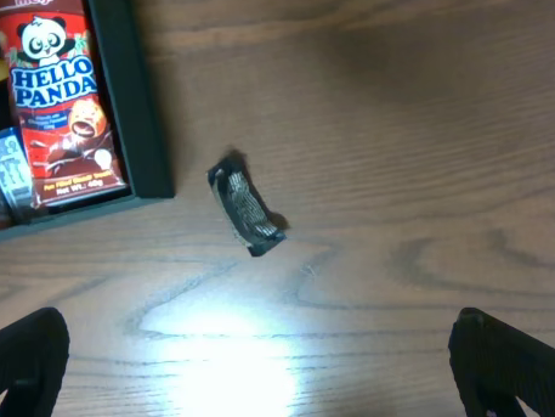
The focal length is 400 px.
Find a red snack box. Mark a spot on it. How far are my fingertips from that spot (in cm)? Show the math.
Where the fingertips would meet: at (256, 341), depth ≈ 9.5 cm
Red snack box: at (40, 22), depth ≈ 25.3 cm
Forward = object depth − fingertip depth = 25.3 − 9.5 = 15.8 cm
Right of the fingertips ≈ -14.0 cm
Down from the fingertips ≈ -14.7 cm
Straight-line distance = √(forward² + right² + down²) = √(15.8² + (-14.0)² + (-14.7)²) = 25.7 cm
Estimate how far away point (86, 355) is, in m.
0.345
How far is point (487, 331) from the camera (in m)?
0.082
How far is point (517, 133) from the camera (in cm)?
31.4
